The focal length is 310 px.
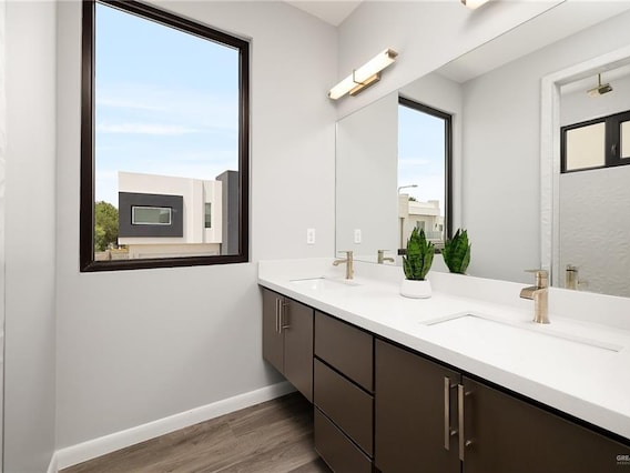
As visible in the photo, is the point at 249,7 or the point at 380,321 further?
the point at 249,7

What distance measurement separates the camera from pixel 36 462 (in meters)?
1.13

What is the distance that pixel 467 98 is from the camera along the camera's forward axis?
1.45 meters

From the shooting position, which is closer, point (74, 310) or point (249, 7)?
point (74, 310)

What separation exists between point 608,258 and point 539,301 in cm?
25

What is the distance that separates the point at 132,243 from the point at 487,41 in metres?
1.97

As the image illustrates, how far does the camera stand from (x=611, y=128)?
0.97 metres

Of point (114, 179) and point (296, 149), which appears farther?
point (296, 149)

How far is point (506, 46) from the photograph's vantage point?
1.28 m

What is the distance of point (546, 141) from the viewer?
116 centimetres

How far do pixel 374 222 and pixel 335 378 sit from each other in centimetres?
107

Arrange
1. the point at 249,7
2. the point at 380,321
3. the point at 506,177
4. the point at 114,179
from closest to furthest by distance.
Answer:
1. the point at 380,321
2. the point at 506,177
3. the point at 114,179
4. the point at 249,7

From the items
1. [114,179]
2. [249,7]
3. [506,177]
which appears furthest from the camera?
[249,7]

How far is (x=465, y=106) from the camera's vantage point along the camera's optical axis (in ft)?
4.79

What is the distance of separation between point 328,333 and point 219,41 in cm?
183

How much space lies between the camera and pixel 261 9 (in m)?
1.98

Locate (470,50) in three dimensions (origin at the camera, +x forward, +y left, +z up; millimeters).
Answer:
(1396, -706, 840)

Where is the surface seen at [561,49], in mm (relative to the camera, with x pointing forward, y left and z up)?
(1109, -896, 678)

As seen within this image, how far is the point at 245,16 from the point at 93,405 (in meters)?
2.29

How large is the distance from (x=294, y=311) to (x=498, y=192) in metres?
1.11

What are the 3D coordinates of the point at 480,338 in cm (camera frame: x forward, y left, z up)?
(91, -49, -30)

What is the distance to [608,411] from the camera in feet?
1.73

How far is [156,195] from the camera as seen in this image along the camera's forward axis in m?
1.77
